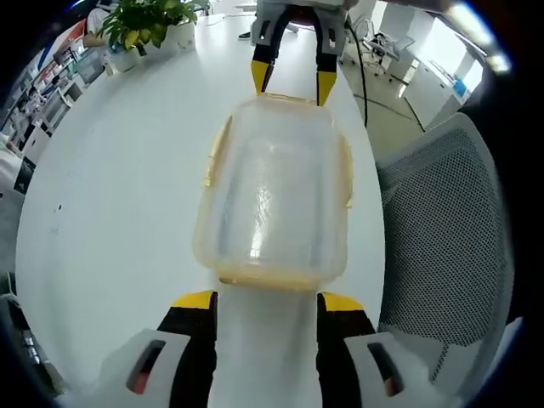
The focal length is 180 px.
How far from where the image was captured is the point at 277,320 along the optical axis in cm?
16.1

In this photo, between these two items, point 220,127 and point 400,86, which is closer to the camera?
point 220,127

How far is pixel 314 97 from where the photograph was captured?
10.96 inches

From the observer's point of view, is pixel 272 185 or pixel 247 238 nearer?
pixel 247 238

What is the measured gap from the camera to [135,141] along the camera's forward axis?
22.9 centimetres

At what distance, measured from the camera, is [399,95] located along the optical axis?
181.7 cm

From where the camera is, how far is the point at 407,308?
0.159m

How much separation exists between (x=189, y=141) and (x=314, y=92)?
0.804ft

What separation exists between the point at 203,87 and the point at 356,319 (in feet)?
1.327

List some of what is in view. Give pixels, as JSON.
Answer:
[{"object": "clear plastic food container", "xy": [272, 191]}, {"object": "grey mesh office chair", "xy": [442, 222]}, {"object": "white table", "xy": [110, 187]}, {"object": "potted plant", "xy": [140, 25]}]

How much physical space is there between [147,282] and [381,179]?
1.146 feet

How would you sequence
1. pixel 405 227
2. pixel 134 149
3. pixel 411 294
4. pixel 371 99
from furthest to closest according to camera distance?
pixel 371 99
pixel 134 149
pixel 405 227
pixel 411 294

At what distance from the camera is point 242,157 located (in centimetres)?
21.6

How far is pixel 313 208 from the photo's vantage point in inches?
7.63

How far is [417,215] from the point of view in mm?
183

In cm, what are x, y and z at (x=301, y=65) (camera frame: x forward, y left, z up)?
(33.0, -7.8, 35.5)

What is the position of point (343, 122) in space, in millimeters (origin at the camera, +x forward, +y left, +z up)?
(260, -125, 147)

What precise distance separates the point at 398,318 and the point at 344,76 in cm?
50.7
